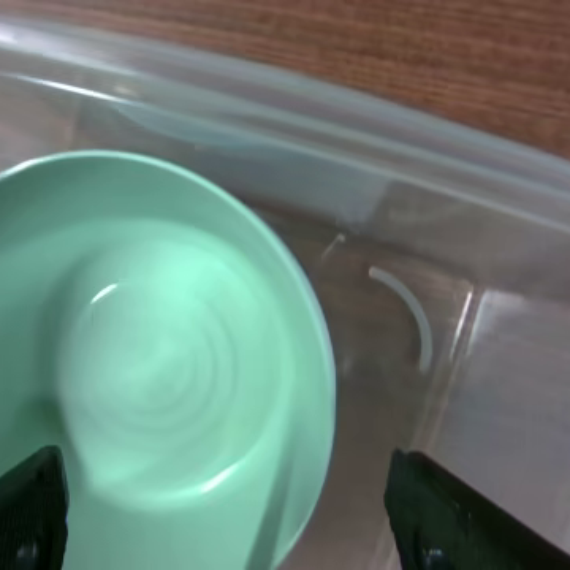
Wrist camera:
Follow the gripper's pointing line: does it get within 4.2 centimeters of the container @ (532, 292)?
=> No.
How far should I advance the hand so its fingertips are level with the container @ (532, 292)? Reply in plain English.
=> About 8.2 centimeters.
